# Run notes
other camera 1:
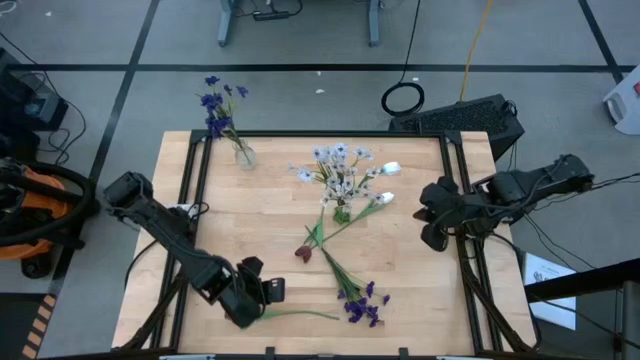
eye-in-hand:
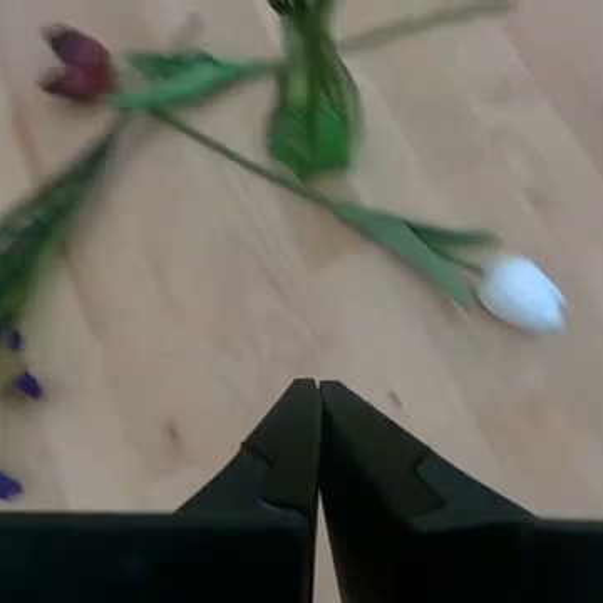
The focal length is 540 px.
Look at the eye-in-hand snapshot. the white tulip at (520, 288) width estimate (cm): 4.7
